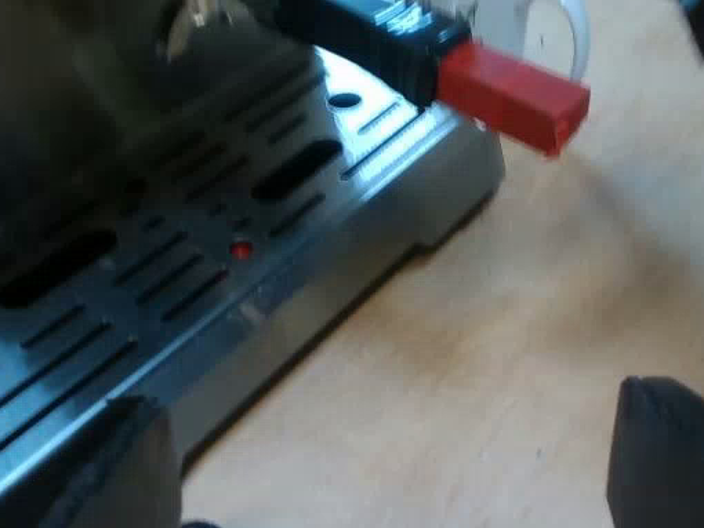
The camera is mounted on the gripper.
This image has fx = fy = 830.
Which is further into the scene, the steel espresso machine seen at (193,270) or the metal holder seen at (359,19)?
The steel espresso machine, it's more distant.
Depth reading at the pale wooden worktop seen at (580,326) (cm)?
Maybe 39.9 centimetres.
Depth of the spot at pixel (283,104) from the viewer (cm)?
The camera is 43.6 centimetres from the spot at pixel (283,104).
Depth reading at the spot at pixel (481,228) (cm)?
It's roughly 45.0 centimetres from the lens.
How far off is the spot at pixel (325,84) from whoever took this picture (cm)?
Its depth is about 44.8 centimetres.
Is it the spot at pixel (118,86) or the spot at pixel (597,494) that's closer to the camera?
Going with the spot at pixel (597,494).
